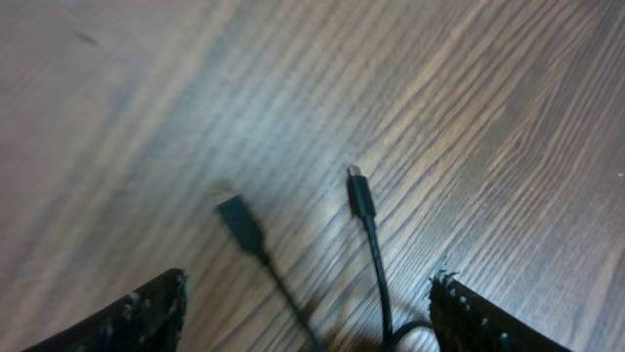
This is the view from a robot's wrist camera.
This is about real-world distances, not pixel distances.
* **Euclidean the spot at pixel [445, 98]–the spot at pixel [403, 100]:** 1in.
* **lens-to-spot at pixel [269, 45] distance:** 7in.
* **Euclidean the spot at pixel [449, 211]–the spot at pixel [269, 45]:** 6in.
